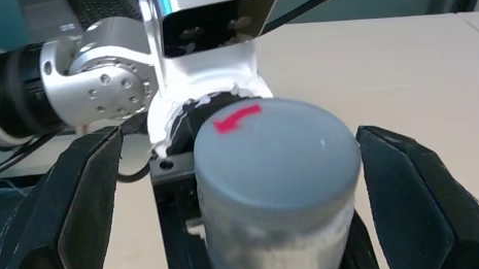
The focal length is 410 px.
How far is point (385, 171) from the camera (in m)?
0.107
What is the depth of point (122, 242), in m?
0.342
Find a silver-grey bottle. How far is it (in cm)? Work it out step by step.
Position in the image: (278, 251)
Edge pixels: (201, 210), (355, 194)
Apparent size = sqrt((355 - 201)**2 + (210 - 194)**2) = 155 px
Actual size ~ 4.4 cm
Distance from the camera = focal length * actual size / apparent size = 410 * 4.4 / 155 = 11.6 cm
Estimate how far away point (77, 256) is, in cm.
8.5
